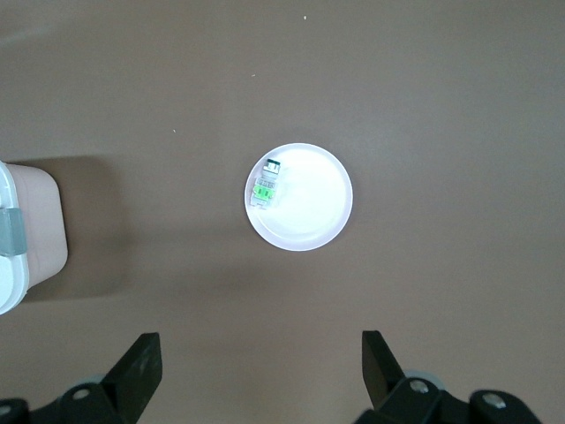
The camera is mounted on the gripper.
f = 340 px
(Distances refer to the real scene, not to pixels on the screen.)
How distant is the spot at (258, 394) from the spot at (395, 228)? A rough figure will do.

About 40 centimetres

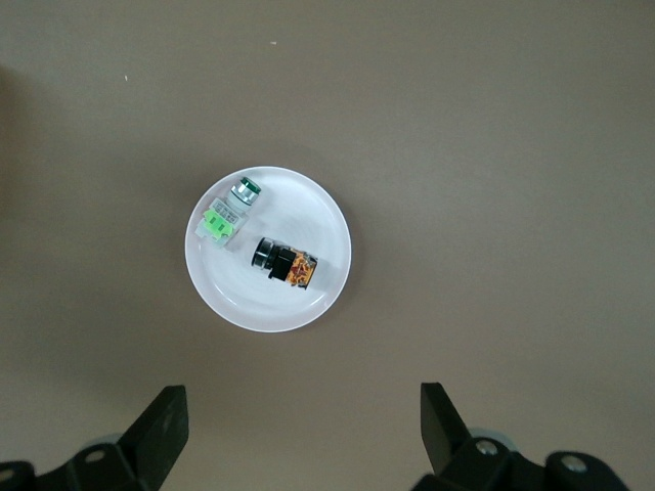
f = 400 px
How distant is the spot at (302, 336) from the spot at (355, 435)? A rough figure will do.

About 14 centimetres

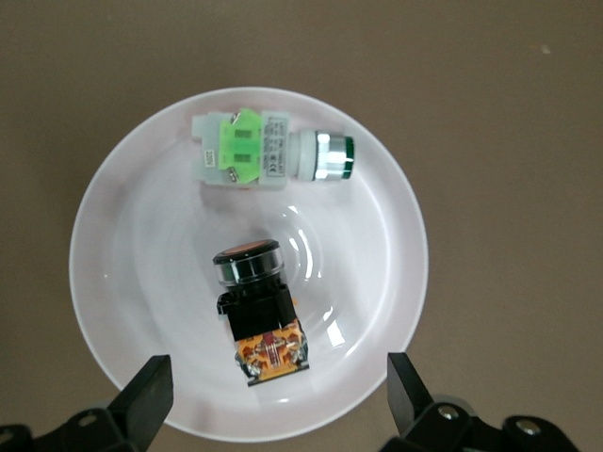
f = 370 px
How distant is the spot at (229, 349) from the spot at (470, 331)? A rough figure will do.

About 15 centimetres

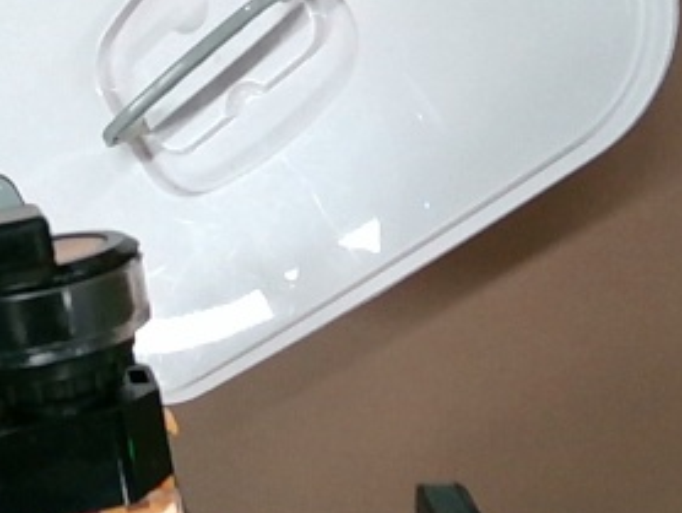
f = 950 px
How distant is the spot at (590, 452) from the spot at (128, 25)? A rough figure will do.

About 33 centimetres

